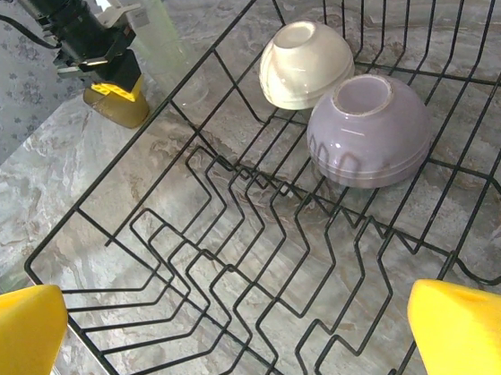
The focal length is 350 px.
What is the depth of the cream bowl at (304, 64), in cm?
39.4
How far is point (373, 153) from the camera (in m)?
0.294
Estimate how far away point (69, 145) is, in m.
0.596
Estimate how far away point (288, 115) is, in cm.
45.0
